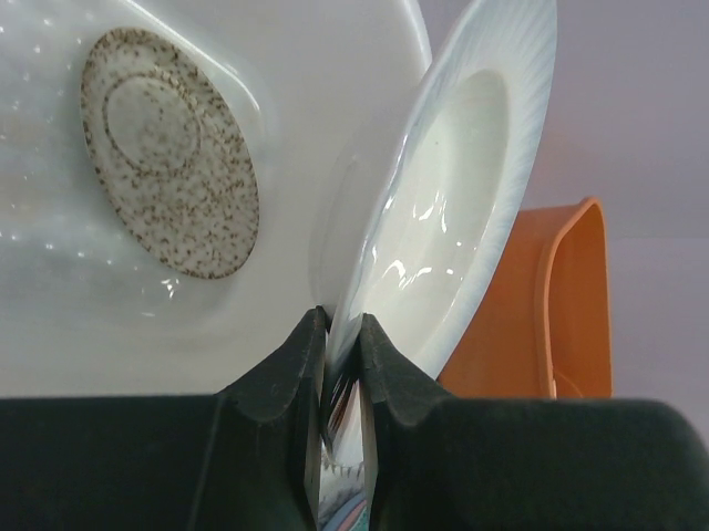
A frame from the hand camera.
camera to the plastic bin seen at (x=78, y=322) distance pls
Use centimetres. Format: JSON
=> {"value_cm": 26.7}
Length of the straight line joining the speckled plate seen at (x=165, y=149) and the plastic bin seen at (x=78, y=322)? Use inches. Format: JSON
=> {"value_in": 4.9}
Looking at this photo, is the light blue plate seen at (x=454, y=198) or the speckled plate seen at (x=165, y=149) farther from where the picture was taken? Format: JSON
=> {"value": "speckled plate"}
